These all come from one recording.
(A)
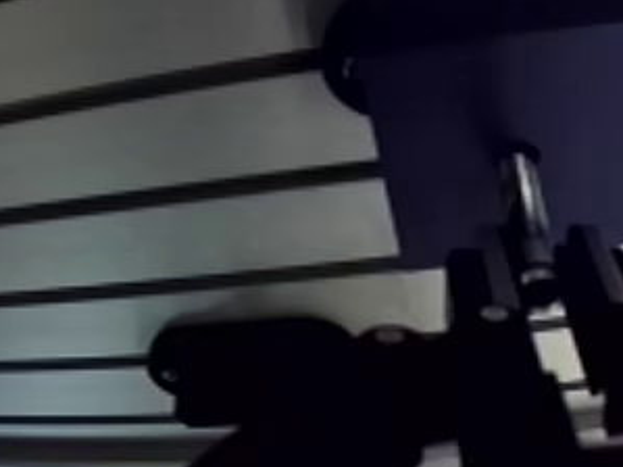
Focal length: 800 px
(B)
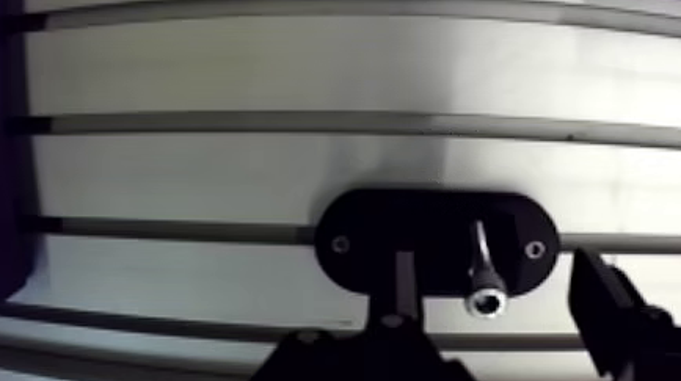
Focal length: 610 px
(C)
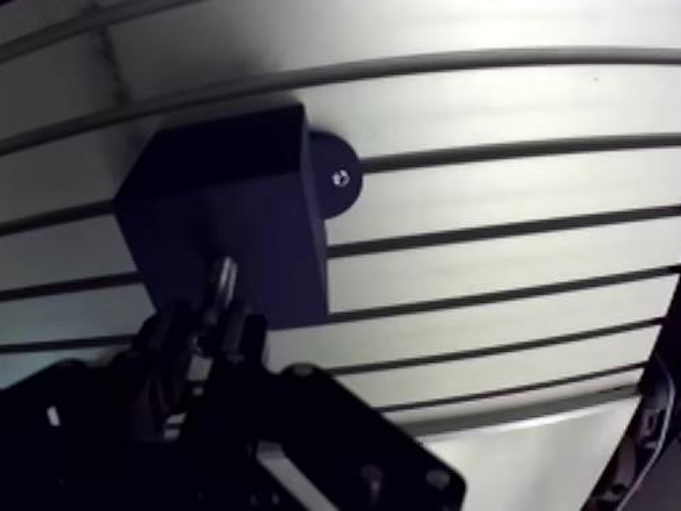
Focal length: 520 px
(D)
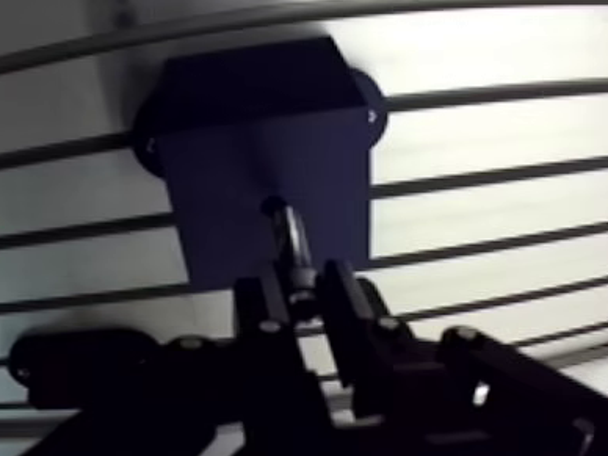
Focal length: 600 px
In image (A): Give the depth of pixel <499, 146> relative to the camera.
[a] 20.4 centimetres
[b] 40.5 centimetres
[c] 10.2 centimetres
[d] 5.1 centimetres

[a] 20.4 centimetres

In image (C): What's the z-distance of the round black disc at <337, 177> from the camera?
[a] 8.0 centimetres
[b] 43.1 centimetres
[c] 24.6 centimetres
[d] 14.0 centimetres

[c] 24.6 centimetres

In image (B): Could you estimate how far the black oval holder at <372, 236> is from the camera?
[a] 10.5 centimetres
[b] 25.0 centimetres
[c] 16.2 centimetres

[b] 25.0 centimetres

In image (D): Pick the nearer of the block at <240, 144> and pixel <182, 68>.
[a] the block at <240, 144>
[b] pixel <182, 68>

[a] the block at <240, 144>

